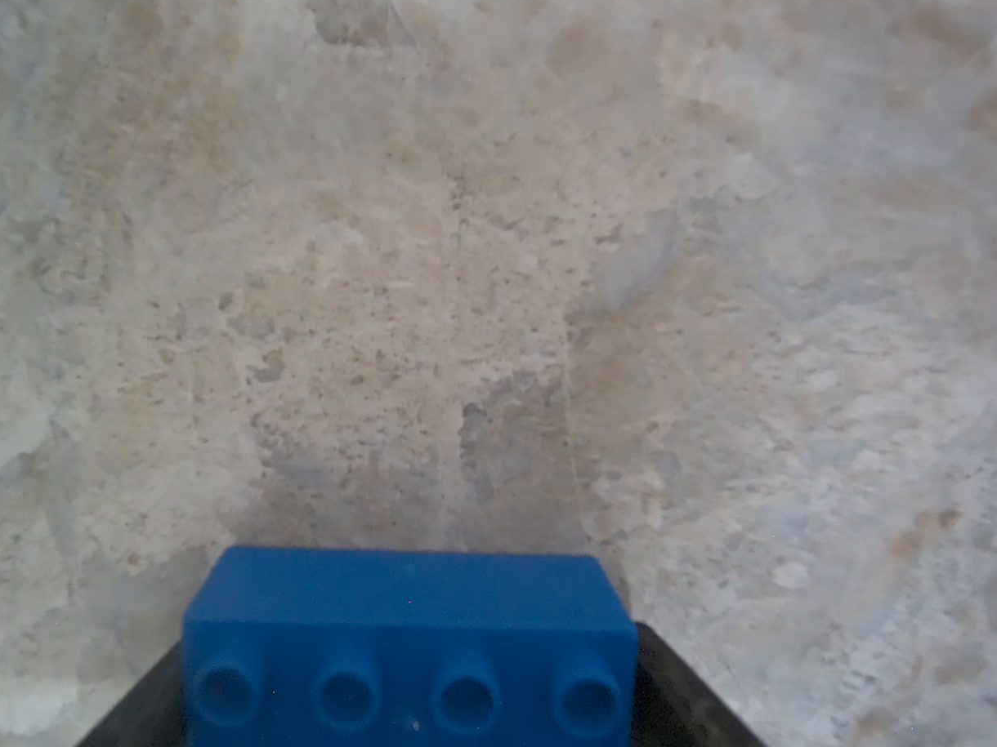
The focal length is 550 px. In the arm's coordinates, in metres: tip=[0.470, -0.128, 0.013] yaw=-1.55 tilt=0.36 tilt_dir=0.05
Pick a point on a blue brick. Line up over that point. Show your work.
Blue brick: at (384, 674)
Where the gripper would land: (419, 642)
Gap right in the image ≈ -0.005 m
Gap up in the image ≈ 0.010 m, ignoring height (the point only appears below the landing spot because of the viewpoint)
Image right, in the arm's axes = (cos(yaw), sin(yaw)) = (cos(-1.55), sin(-1.55)) = (0.021, -1.000)
Image up, in the arm's axes = (-sin(yaw), cos(yaw)) = (1.000, 0.021)
Move = gap right × image right + gap up × image up = -0.005 × (0.021, -1.000) + 0.010 × (1.000, 0.021) = (0.010, 0.005) m
New position = tip + move = (0.470, -0.128) + (0.010, 0.005) = (0.480, -0.123) m
Length of the move = √(0.010² + 0.005²) = 0.011 m
Lined up before moving (within 0.02 m)? 0.011 < 0.02, so yes
